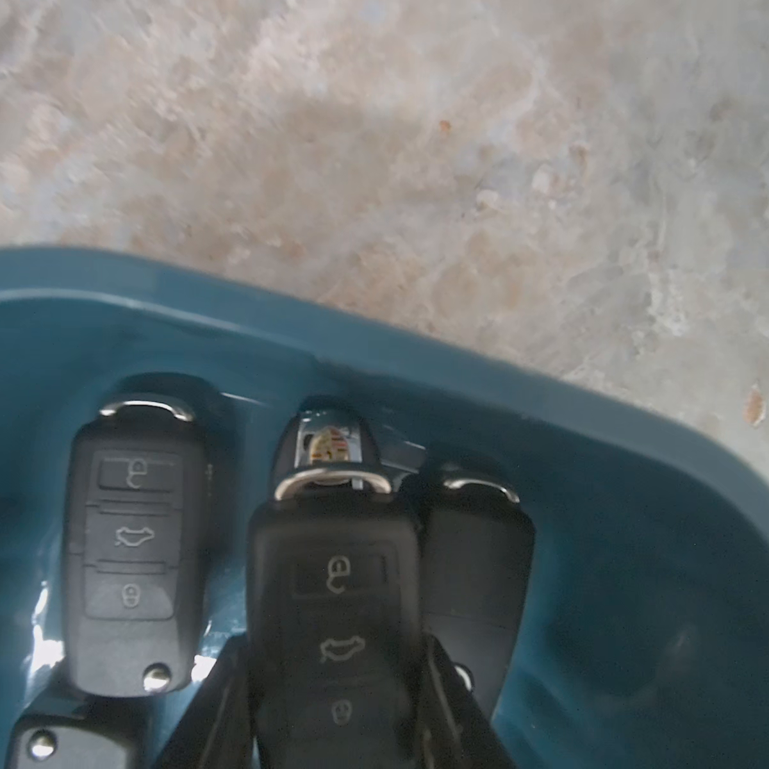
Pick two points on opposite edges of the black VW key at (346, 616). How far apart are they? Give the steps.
Actual size ≈ 3.3 cm
Edges: (247, 616), (418, 616)
Size in pixels = 418 - 247 = 171 px
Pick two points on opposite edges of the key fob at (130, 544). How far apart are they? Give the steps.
Actual size ≈ 3.1 cm
Edges: (64, 541), (199, 549)
Size in pixels = sqrt((199 - 64)^2 + (549 - 541)^2) = 135 px
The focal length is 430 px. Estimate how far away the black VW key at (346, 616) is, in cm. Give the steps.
Distance from the camera = focal length * actual size / size in pixels = 430 * 3.3 / 171 = 8.3 cm
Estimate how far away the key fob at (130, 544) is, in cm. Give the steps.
Distance from the camera = focal length * actual size / size in pixels = 430 * 3.1 / 135 = 9.9 cm
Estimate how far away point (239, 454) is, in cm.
11.6
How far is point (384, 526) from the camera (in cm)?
8.5
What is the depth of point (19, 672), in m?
0.116
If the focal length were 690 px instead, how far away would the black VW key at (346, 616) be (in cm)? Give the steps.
Distance from the camera = focal length * actual size / size in pixels = 690 * 3.3 / 171 = 13.3 cm
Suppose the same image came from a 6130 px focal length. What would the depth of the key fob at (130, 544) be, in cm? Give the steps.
Distance from the camera = focal length * actual size / size in pixels = 6130 * 3.1 / 135 = 140.8 cm
